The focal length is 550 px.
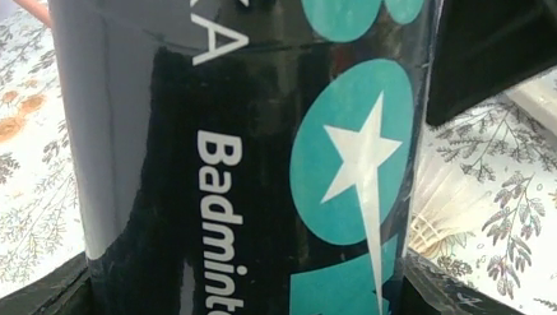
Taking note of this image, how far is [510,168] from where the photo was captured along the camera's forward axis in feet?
1.367

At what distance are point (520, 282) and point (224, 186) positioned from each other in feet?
1.077

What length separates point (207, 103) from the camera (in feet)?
0.237

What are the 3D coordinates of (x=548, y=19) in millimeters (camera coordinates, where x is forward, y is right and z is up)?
(241, 117, 59)

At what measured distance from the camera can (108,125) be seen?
7.9cm

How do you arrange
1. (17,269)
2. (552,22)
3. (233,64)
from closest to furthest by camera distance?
(233,64) < (552,22) < (17,269)

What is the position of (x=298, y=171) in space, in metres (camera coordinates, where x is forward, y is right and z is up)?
(0.077, 0.003, -0.002)

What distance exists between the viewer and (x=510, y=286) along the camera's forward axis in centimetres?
35.0

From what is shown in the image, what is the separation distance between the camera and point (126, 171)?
0.263ft

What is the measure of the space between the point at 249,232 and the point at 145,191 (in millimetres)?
16

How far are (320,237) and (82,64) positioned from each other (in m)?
0.043

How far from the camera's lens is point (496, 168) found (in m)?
0.419

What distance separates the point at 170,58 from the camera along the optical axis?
71 millimetres

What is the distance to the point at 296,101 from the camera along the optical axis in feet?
0.238

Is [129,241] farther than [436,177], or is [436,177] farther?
[436,177]

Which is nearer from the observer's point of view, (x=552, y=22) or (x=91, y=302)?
(x=91, y=302)

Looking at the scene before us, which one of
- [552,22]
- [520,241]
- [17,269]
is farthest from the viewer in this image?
[17,269]

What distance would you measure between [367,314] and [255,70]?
0.048 m

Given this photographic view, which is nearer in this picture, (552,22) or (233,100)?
(233,100)

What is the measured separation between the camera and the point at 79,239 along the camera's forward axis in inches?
17.00

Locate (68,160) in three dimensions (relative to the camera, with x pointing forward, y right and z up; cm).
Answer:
(50.2, -19.5, -0.3)

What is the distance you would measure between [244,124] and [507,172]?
38.5cm
